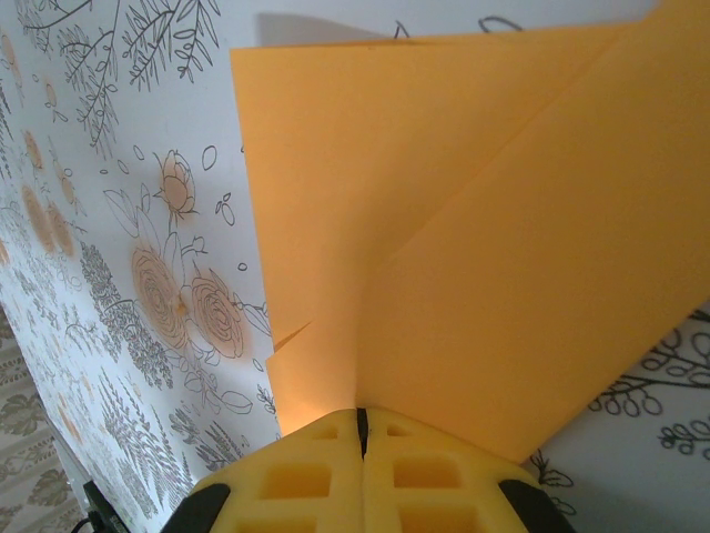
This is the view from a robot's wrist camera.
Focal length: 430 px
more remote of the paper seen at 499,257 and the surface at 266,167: surface at 266,167
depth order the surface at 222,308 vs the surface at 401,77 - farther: surface at 222,308
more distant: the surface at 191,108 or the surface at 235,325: surface at 235,325
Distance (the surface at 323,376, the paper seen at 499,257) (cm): 5.3
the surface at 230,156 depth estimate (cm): 9.7
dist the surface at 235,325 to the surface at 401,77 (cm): 8.5
